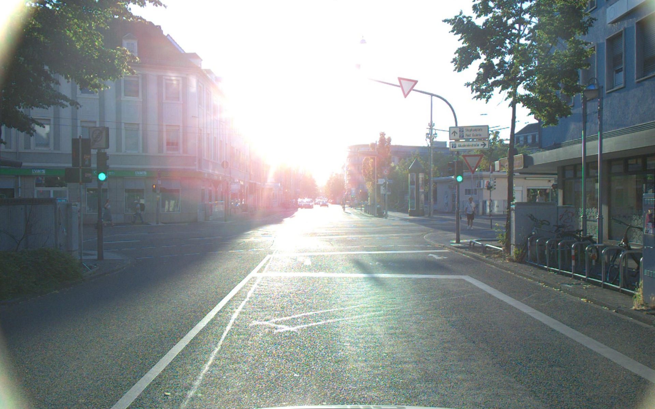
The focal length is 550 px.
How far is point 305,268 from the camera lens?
42.2ft

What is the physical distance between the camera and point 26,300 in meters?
9.33

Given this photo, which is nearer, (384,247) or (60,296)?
(60,296)

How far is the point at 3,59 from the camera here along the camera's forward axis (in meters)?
10.9

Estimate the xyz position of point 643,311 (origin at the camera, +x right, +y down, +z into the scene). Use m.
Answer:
(4.44, 1.50, 7.86)

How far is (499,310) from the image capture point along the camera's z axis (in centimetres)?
815

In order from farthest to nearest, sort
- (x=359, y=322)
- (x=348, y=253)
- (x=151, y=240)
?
(x=151, y=240)
(x=348, y=253)
(x=359, y=322)

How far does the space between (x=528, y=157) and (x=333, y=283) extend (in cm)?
1405

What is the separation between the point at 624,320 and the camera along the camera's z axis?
296 inches

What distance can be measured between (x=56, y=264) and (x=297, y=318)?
6025mm

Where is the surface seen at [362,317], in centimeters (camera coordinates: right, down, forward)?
(39, 148, 732)

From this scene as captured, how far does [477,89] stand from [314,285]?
8.09 m

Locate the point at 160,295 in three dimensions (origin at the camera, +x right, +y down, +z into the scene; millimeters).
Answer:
(-2930, 1525, 9350)

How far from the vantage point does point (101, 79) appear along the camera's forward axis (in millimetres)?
10147

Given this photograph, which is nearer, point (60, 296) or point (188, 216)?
point (60, 296)

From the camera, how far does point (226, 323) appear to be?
7.00 m

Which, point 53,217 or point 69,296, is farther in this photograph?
point 53,217

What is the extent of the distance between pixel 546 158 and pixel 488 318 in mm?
14158

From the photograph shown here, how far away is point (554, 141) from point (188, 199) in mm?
27948

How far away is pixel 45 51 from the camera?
30.9 ft

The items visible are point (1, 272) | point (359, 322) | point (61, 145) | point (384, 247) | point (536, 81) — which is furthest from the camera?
point (61, 145)

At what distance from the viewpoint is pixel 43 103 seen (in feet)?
41.3

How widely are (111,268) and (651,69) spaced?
644 inches
